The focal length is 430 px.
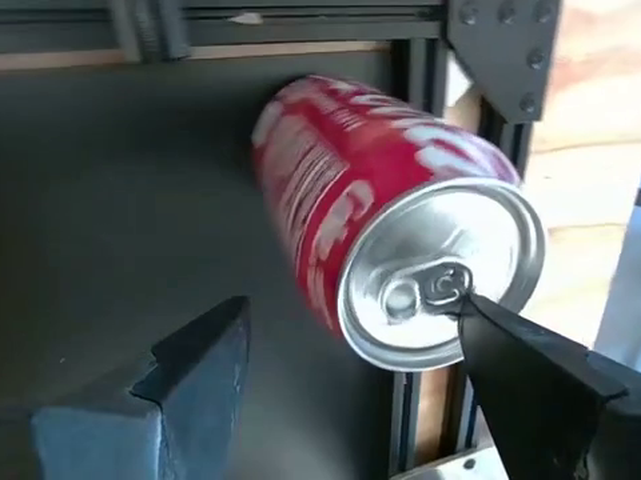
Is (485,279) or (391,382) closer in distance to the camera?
(485,279)

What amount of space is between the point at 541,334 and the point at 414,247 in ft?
0.115

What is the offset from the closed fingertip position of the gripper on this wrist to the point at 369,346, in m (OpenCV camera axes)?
(0.005, 0.009, 0.004)

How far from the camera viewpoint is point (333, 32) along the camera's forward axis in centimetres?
17.4

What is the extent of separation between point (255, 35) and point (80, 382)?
0.183 metres

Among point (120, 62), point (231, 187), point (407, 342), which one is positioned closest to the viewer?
point (407, 342)

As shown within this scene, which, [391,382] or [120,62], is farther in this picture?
[391,382]

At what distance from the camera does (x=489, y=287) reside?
11.9 cm

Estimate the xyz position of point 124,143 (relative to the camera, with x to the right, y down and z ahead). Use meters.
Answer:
(-0.082, -0.040, 0.177)

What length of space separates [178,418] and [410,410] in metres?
0.252

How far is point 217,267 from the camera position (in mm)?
212

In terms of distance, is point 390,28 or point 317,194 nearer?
point 317,194

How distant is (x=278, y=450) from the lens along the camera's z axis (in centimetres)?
27.4

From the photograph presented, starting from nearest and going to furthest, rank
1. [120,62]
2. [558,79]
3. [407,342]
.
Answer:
[407,342] < [120,62] < [558,79]

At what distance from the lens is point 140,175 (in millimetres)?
184

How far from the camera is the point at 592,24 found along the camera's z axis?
0.769ft

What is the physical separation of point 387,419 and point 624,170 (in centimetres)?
22.9

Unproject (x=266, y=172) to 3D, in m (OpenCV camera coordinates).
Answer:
(-0.020, -0.025, 0.162)

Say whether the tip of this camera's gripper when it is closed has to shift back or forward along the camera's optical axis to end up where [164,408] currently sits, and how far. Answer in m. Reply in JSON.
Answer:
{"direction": "back", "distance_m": 0.050}

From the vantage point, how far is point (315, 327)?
9.70 inches

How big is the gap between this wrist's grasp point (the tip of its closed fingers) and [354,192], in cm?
3.1

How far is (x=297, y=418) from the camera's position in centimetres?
26.8

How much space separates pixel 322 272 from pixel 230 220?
0.357ft

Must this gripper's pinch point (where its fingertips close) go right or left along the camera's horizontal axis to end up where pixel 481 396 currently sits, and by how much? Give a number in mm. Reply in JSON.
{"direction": "right", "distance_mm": 26}

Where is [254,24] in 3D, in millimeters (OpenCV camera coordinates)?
(-25, -82, 164)

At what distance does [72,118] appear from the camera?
0.168 meters

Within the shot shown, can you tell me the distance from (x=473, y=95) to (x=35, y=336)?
0.244 meters
